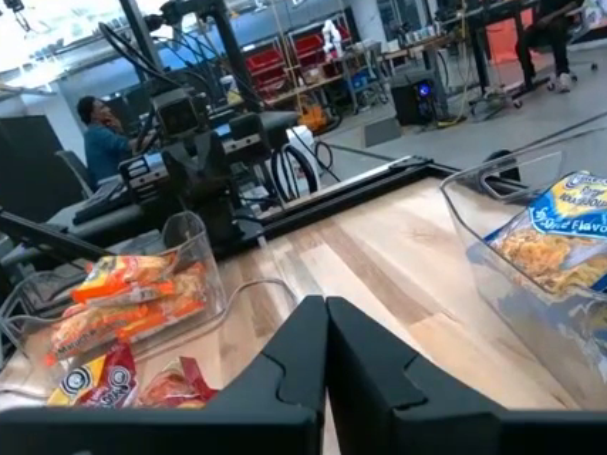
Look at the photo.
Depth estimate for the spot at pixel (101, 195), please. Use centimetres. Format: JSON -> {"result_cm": 123.9}
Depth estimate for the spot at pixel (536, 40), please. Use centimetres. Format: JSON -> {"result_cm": 516.0}
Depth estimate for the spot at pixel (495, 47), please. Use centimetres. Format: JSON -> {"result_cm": 548.9}
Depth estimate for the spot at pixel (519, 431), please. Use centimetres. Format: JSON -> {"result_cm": 3.5}
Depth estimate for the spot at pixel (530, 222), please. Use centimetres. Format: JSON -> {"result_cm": 36.5}
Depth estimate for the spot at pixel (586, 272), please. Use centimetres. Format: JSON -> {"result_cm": 28.8}
